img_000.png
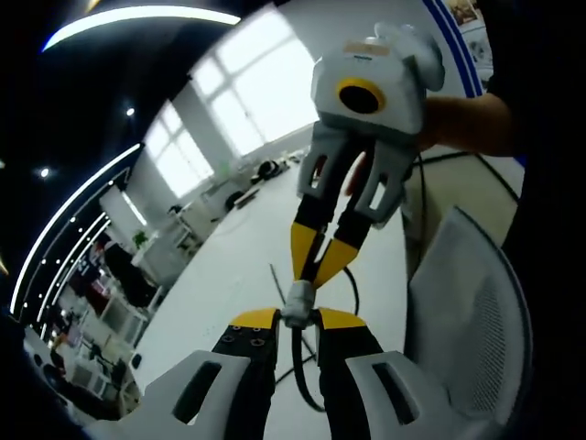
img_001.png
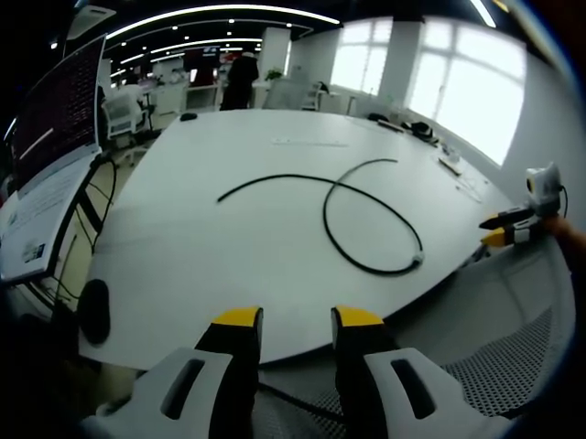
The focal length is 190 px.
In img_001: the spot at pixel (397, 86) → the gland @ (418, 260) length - 9.6 ft
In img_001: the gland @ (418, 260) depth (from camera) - 1.0 ft
